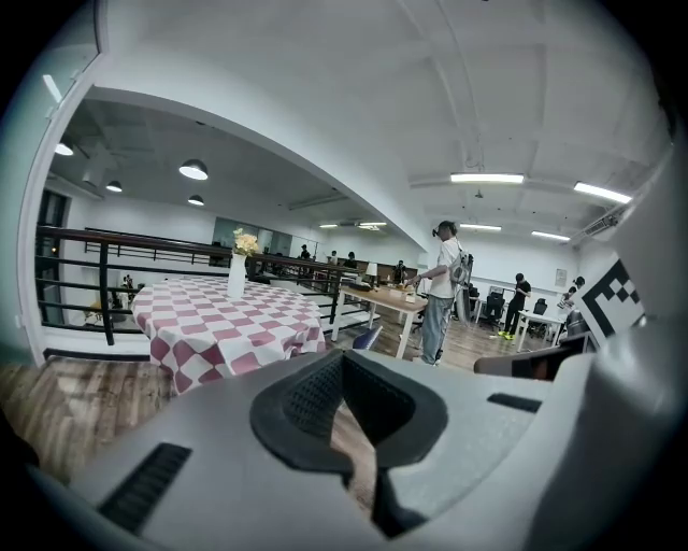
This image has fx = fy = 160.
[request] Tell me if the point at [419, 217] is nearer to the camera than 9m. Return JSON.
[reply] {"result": true}
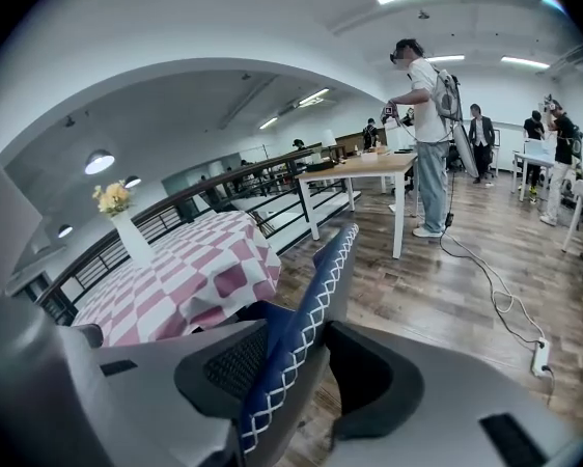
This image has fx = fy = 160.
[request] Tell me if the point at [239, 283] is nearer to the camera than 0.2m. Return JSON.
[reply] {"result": false}
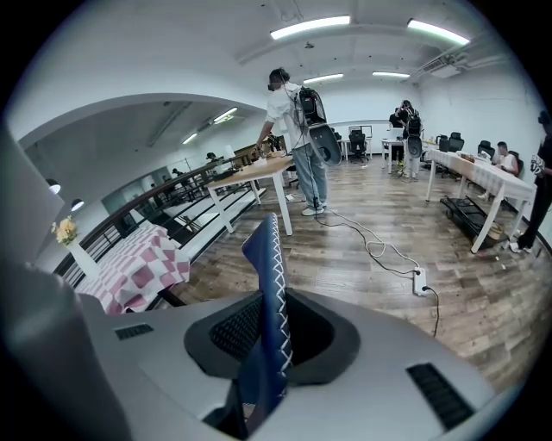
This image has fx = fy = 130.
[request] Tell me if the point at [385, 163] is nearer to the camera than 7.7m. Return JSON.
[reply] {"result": true}
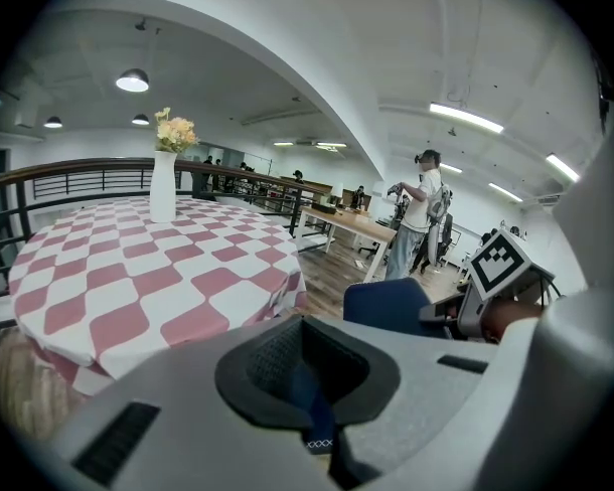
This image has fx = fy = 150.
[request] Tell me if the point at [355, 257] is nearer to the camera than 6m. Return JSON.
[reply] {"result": true}
